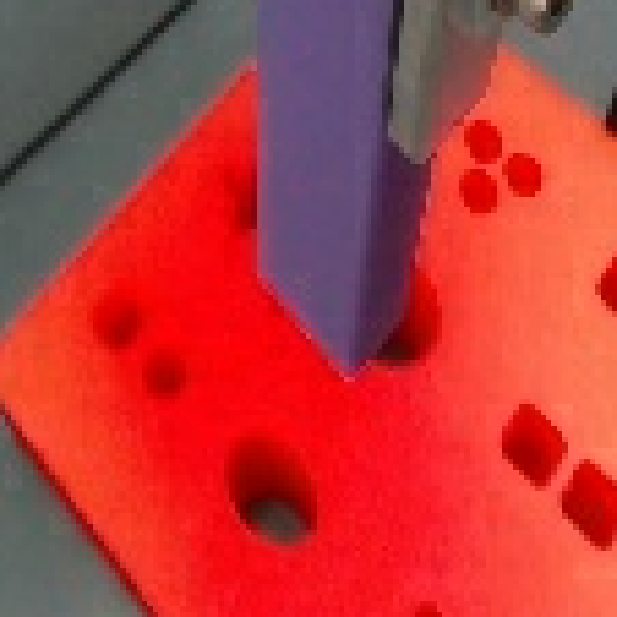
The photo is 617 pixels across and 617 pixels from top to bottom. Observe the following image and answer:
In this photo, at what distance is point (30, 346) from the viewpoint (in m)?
0.327

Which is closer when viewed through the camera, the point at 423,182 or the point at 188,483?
the point at 423,182

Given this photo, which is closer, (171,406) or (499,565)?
(499,565)

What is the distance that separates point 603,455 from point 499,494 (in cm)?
3.9

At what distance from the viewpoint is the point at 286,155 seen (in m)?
0.180

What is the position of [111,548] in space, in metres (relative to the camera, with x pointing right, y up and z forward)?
(-0.067, -0.061, 0.299)

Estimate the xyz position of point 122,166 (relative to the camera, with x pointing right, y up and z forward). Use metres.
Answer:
(-0.092, 0.053, 0.420)

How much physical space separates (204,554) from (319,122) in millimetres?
164

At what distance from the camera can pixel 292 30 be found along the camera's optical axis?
156 millimetres

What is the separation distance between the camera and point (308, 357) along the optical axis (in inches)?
12.76

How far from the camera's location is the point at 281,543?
1.121 feet

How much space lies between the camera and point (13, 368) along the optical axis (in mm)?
324

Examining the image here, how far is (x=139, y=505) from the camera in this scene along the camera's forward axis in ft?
0.998

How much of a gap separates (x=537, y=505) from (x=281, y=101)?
0.577ft

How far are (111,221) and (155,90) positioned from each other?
107 mm

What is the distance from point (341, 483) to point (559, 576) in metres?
0.076

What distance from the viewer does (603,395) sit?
1.039 feet

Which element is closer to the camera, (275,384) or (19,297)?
(275,384)

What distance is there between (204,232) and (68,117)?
12.8 centimetres

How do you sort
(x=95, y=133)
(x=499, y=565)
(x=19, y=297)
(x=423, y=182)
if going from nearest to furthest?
(x=423, y=182), (x=499, y=565), (x=19, y=297), (x=95, y=133)

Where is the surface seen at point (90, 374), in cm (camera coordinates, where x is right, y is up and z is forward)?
(-8.2, -1.8, 32.3)

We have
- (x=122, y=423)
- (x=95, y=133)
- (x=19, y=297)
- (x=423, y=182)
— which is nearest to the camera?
(x=423, y=182)

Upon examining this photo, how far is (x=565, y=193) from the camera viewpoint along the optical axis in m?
0.349
